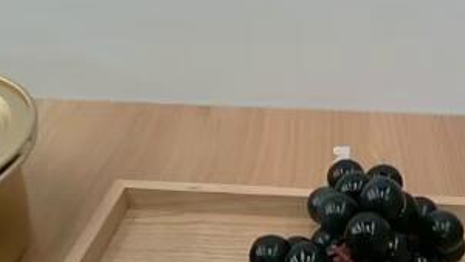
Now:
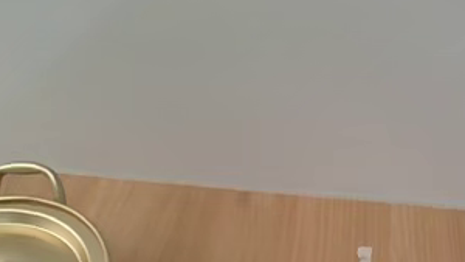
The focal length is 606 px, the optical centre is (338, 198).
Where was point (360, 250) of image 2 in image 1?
[336, 149]
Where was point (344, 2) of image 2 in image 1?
out of view
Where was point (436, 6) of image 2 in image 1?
out of view
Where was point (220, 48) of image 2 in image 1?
out of view
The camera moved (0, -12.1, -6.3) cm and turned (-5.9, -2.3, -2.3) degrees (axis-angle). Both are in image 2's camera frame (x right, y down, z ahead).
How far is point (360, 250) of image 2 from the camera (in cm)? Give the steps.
Same point in image 1: (336, 149)
Lens distortion: small
With the camera's turn undone = (336, 149) rotated by (5.9, 2.3, 2.3) degrees = (364, 86)
Parallax in y = 86 - 250 = -164 px
Pixels from centre = 86 - 198 = -112 px
Depth = (focal length * move down - pixels from centre * move ahead) / parallax = (606 * (-12.1) - (-112) * (-6.3)) / (-164) = (-7332.6 - 705.6) / (-164) = -8038.2 / (-164) = 49.0 cm
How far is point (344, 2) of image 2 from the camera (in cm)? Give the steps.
Same point in image 1: out of view, so can't triangulate
Estimated depth ≈ 41.9 cm
